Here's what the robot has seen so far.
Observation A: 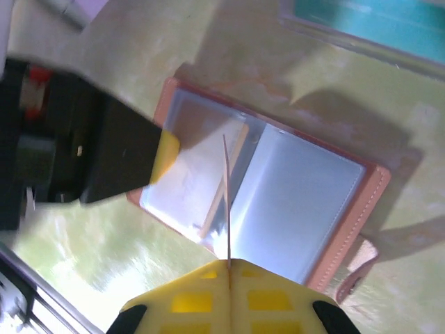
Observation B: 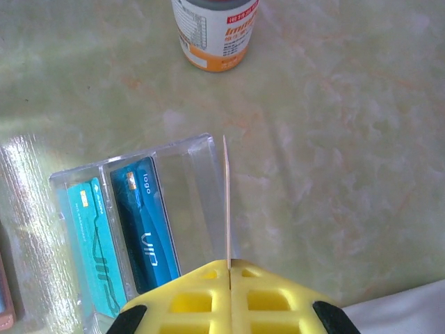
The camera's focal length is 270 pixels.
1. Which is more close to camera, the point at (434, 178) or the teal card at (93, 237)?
the teal card at (93, 237)
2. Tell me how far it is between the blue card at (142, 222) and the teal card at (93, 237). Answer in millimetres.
39 millimetres
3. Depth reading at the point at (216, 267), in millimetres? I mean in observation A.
84 millimetres
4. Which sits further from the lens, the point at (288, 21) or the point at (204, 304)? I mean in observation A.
the point at (288, 21)
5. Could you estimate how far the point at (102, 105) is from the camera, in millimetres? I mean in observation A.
128 millimetres
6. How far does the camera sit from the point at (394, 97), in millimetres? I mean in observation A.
145 millimetres
